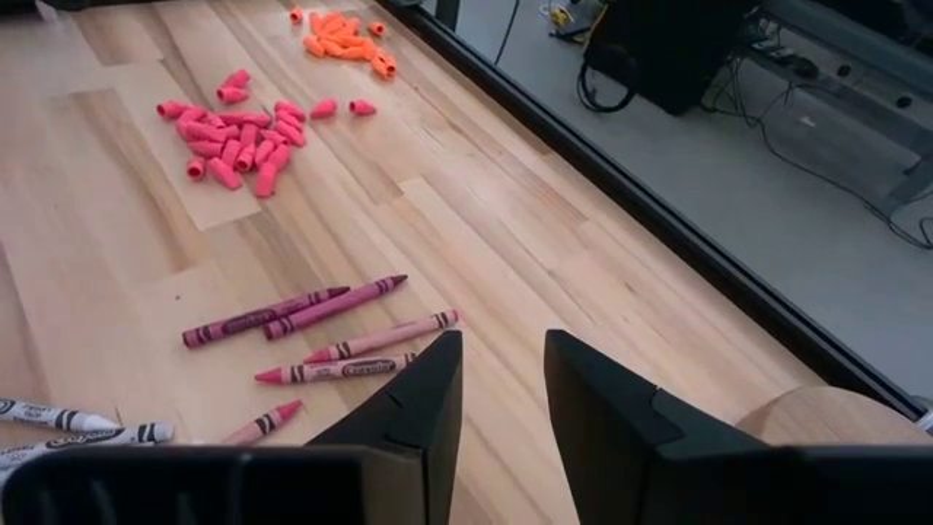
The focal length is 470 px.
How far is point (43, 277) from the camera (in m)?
0.26
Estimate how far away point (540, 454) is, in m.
0.25
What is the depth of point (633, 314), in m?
0.33
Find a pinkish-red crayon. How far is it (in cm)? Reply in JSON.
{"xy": [260, 428], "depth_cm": 22.5}
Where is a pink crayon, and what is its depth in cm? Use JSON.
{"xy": [368, 343], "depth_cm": 26.5}
